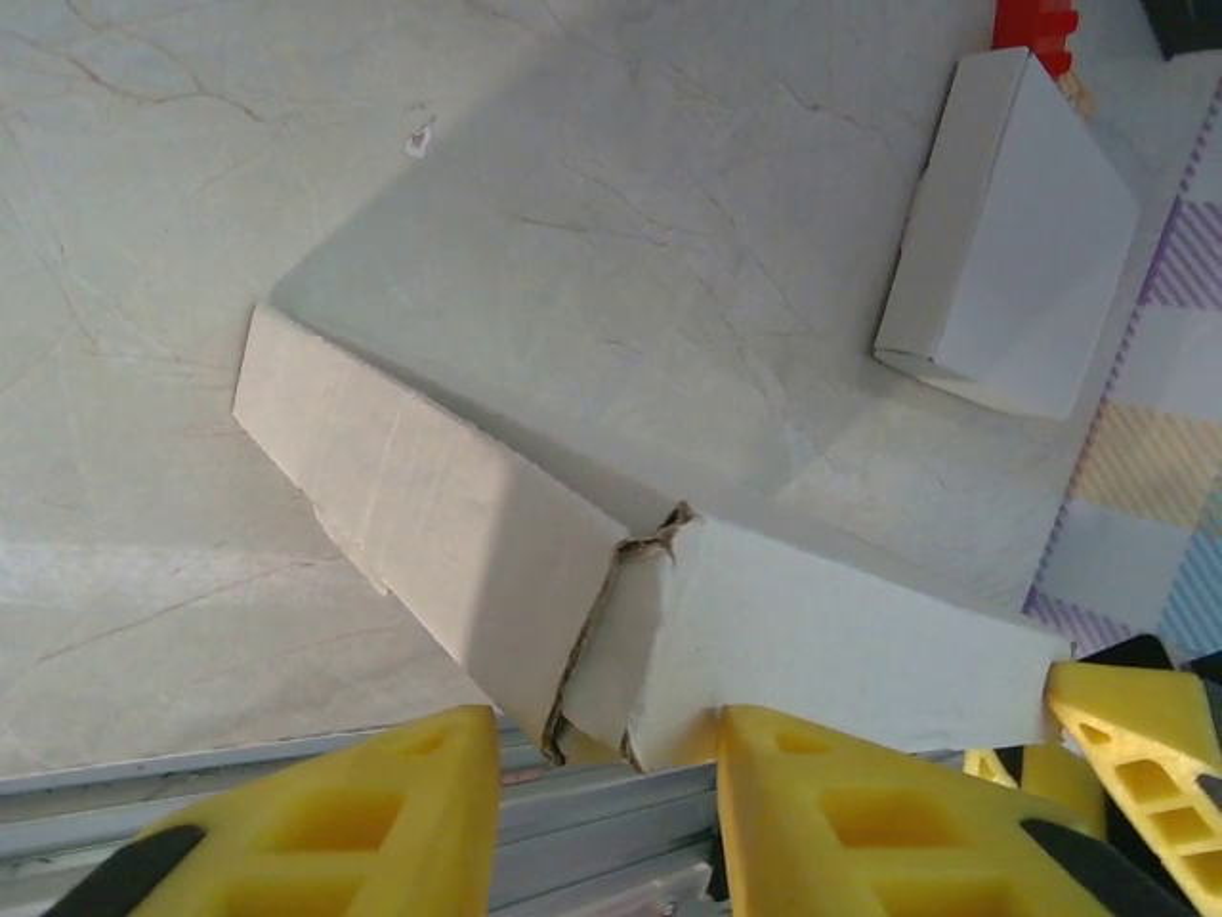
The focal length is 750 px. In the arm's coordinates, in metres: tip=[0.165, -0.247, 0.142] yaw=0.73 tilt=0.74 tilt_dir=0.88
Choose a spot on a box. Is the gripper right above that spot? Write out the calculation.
Box: pixel (621, 593)
Where the gripper would land: (606, 744)
Offset right in the picture ≈ -0.001 m
Offset up in the picture ≈ 0.022 m
Picture right, in the arm's axes = (cos(yaw), sin(yaw)) = (cos(0.73), sin(0.73)) = (0.745, 0.667)
Picture up, in the arm's axes = (-sin(yaw), cos(yaw)) = (-0.667, 0.745)
Move = offset right * picture right + offset up * picture up = -0.001 * (0.745, 0.667) + 0.022 * (-0.667, 0.745) = (-0.015, 0.016) m
Target = tip + move = (0.165, -0.247) + (-0.015, 0.016) = (0.150, -0.231) m
Length of the move = sqrt((-0.015)^2 + 0.016^2) = 0.022 m
Lined up (within 0.02 m)? 0.022 >= 0.02, so no
